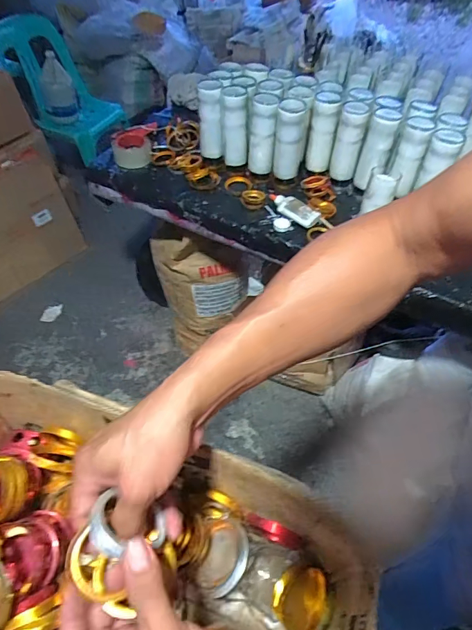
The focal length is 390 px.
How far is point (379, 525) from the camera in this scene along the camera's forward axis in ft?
3.851

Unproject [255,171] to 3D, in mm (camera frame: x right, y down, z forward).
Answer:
(53, -382, 1052)

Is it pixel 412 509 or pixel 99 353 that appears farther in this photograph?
pixel 99 353

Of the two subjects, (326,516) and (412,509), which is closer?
(326,516)

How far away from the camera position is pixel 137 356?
1.506 metres

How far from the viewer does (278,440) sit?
4.310 feet

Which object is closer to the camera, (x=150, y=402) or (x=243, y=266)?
(x=150, y=402)

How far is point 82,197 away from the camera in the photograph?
177.2 cm

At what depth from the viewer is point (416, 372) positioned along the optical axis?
113.0cm

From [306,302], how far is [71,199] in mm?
1676

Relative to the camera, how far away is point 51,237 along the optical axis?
5.433 feet

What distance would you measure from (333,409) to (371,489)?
267mm

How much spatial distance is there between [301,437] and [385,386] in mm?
341

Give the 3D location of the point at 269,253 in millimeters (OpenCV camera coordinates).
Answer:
(81, -149, 949)

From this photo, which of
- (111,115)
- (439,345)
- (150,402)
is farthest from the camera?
(111,115)

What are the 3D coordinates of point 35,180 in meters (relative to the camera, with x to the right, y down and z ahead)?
(-0.801, -0.538, 1.580)

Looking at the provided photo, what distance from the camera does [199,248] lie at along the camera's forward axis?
47.45 inches

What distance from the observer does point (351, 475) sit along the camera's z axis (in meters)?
1.249

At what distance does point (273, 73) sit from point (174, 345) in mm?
947

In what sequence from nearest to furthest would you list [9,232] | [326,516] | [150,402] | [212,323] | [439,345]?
[150,402] → [326,516] → [439,345] → [212,323] → [9,232]

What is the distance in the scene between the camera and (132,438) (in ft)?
0.959

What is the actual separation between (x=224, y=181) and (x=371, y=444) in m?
0.880

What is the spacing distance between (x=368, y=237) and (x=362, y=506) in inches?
43.76
